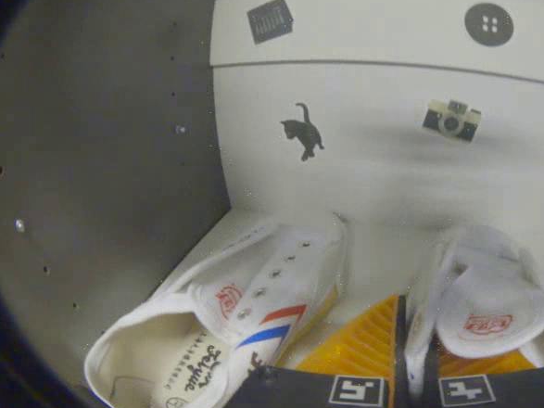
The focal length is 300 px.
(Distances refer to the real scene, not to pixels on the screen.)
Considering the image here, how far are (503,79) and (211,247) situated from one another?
11.15 inches

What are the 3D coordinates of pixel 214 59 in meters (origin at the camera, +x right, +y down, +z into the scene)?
(-0.061, -0.129, 0.222)

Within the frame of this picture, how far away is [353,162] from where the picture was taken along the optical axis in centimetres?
23.5

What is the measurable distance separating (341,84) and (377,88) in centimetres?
2.8

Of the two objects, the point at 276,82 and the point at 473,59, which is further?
the point at 276,82

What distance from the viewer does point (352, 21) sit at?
171mm

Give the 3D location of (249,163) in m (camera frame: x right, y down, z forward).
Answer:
(-0.022, -0.040, 0.273)

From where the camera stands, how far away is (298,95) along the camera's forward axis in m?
0.221

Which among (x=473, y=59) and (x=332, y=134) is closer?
(x=473, y=59)

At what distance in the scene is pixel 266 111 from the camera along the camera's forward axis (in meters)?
0.239

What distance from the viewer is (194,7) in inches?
7.08

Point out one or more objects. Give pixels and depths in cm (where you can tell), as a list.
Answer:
- white back panel (409,163): 21.6 cm
- shoe cabinet (103,146)

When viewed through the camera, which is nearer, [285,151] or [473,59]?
[473,59]

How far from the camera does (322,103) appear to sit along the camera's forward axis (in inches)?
8.56

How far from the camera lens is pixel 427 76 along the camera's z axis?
0.570 feet

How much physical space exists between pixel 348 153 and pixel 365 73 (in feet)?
0.244

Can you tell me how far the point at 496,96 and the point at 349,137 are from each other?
0.122 meters

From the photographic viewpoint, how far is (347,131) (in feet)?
0.729
